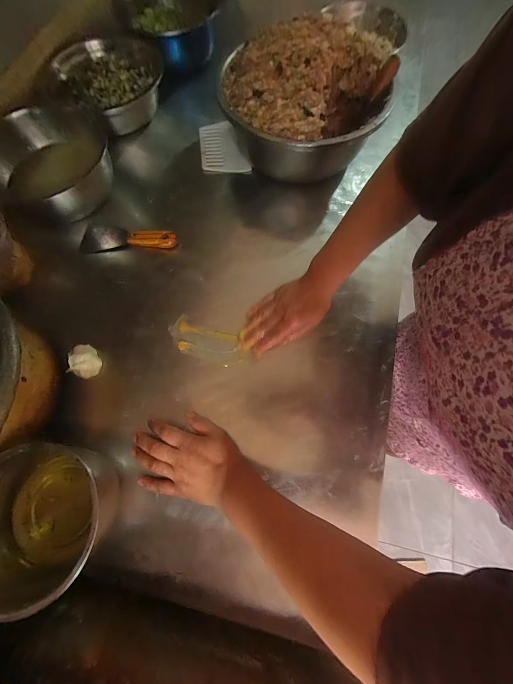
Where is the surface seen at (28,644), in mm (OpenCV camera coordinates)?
(-242, 321, 267)

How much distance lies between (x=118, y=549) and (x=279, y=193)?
0.701 metres

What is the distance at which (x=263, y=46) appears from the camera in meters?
0.422

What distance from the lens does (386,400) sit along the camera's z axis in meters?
0.396

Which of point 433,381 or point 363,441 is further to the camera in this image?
point 363,441

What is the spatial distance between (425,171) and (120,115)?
2.019 ft

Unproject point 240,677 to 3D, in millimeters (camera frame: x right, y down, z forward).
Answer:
(-18, 381, 285)

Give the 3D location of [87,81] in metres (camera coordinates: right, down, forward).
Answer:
(-0.393, -0.605, 0.583)

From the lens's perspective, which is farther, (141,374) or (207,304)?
(207,304)

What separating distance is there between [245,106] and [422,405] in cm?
59.1

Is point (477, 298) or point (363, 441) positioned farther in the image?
point (363, 441)

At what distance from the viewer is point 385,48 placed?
57.4 cm

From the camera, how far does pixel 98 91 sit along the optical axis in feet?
1.917

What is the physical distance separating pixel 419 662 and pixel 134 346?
1.467 feet

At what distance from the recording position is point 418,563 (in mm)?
975

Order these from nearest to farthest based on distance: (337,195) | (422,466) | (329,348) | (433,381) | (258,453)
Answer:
(433,381) < (258,453) < (329,348) < (337,195) < (422,466)

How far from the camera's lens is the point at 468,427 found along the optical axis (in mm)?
185

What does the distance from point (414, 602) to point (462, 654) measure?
27 mm

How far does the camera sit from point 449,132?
27.1 centimetres

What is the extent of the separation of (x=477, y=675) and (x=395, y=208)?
1.353ft

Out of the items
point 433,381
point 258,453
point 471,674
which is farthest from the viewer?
point 258,453

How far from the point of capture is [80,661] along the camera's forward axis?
263 mm

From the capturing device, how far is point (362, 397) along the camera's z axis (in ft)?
1.301
